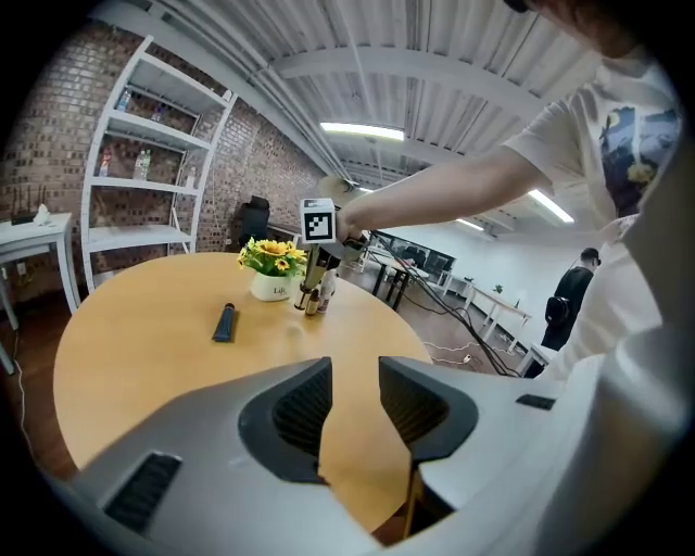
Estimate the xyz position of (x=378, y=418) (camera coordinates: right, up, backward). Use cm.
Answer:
(4.4, -24.4, -21.9)

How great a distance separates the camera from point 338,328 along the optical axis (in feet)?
1.471

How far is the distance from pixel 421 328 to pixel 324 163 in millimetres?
4266

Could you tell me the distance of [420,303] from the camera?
3.555 m

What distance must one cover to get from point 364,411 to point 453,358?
85.09 inches

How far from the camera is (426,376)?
0.227 ft

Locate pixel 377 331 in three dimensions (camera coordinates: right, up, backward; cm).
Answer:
(7.9, -18.4, -49.1)

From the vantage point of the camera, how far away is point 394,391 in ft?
0.280

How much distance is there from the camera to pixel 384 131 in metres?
1.690

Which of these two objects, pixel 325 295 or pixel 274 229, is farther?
pixel 274 229

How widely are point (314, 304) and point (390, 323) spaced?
0.291 meters

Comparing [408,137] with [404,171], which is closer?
[408,137]

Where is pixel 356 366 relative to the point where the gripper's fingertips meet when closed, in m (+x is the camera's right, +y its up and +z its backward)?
(0.003, -0.150, -0.217)

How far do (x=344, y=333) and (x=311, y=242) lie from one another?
265mm

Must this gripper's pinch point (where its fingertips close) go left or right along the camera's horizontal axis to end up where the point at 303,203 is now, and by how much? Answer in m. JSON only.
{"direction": "left", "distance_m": 0.101}

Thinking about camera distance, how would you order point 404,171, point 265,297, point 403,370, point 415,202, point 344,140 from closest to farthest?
point 403,370
point 415,202
point 265,297
point 344,140
point 404,171

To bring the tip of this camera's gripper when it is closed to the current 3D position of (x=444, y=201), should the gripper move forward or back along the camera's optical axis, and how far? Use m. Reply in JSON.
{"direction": "forward", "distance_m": 0.130}

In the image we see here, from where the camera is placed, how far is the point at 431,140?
220.8 centimetres

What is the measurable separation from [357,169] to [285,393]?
526.4 centimetres

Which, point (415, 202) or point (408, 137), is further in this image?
point (408, 137)

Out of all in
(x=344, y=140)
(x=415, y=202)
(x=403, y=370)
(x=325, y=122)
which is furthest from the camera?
(x=344, y=140)

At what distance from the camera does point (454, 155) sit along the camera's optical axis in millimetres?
2227

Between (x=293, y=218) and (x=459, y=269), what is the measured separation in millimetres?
5685

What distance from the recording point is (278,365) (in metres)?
0.266

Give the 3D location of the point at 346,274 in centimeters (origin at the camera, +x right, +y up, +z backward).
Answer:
(-12.1, -3.4, -406.7)

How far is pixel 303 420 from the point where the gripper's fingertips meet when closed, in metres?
0.060

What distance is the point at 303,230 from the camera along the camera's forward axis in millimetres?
290
